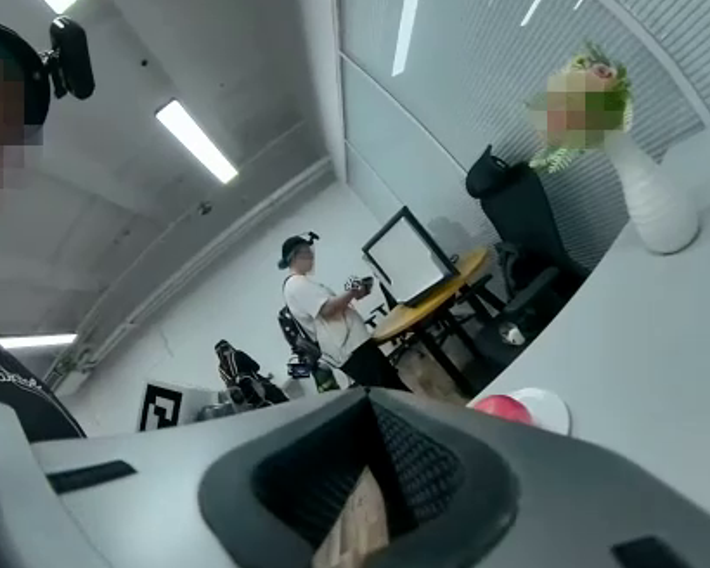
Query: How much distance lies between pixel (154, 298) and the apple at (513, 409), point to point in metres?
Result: 4.49
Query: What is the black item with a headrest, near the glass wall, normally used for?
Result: It is an office chair, used for sitting at a desk.
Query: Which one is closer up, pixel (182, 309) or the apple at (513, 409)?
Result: apple at (513, 409)
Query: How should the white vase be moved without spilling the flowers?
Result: Keep it upright and move slowly
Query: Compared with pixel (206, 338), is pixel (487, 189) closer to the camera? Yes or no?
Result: yes
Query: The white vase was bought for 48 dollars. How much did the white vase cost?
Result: 48 dollars
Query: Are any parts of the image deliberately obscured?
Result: Yes, some areas, such as the one over the flowers, are pixelated.
